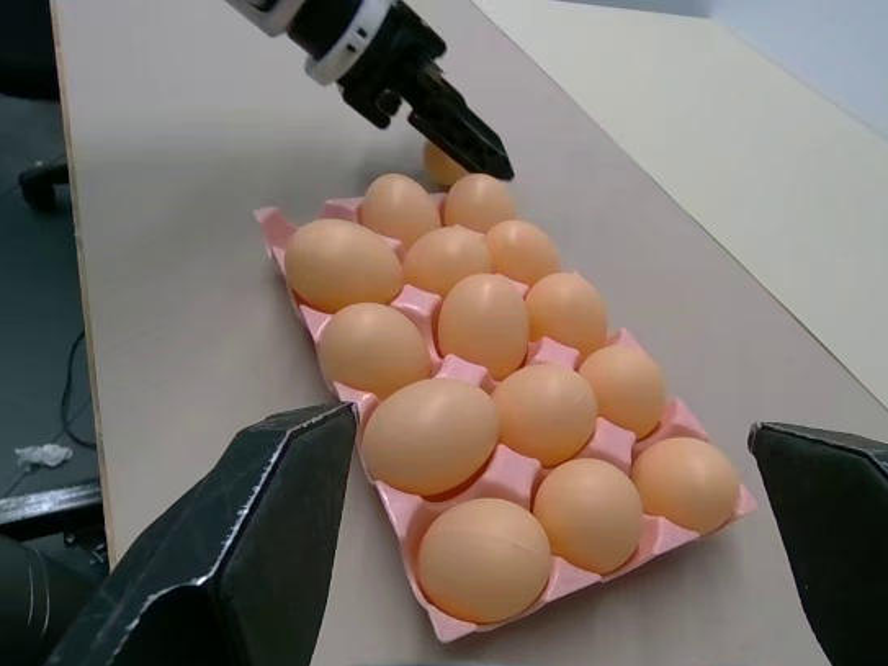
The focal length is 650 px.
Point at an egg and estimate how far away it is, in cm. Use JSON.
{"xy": [429, 437], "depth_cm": 21.7}
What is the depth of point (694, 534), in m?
0.237
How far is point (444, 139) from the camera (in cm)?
36.7
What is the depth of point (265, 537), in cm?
6.5
